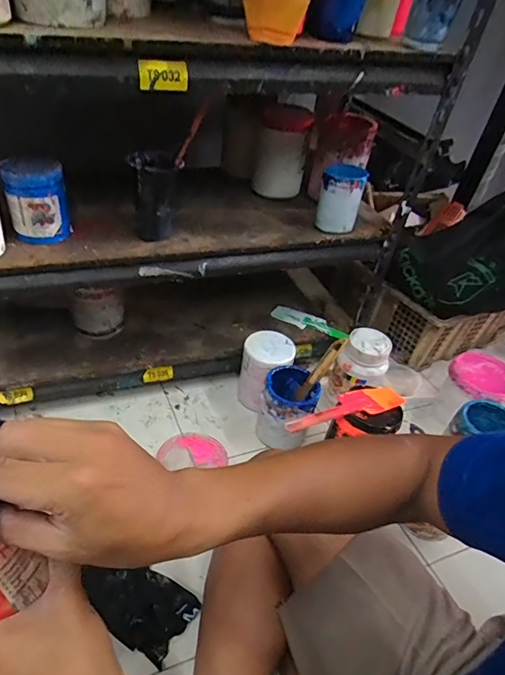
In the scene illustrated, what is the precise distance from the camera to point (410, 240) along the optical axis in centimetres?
98.3

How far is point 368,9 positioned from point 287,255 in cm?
35.3

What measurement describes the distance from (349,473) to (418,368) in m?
0.85

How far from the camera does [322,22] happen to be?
0.71 meters

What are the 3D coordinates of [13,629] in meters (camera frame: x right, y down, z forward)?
(-0.143, 0.174, 0.227)

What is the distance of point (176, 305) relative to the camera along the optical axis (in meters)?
1.05

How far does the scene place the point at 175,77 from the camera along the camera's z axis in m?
0.59

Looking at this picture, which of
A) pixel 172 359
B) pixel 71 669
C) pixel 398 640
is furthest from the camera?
pixel 172 359

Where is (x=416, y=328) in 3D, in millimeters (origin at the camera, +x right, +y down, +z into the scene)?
(366, -10, 1046)

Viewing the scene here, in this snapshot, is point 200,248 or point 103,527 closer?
point 103,527

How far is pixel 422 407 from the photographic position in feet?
3.32

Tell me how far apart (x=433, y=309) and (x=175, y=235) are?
0.57 m

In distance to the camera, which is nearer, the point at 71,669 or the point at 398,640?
the point at 71,669

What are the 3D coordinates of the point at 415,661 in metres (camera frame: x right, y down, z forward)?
(0.174, 0.348, 0.437)

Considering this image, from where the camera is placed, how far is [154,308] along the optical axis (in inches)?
41.37

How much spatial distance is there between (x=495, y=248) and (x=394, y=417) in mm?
419

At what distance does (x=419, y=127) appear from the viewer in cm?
82.7

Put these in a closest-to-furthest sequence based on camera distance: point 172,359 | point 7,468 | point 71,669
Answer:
point 7,468, point 71,669, point 172,359

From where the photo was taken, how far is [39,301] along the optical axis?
0.93 m

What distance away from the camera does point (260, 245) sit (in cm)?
78.2

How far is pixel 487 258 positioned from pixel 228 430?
61.2 centimetres

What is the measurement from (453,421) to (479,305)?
0.925ft

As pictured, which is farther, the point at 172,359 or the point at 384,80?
the point at 172,359
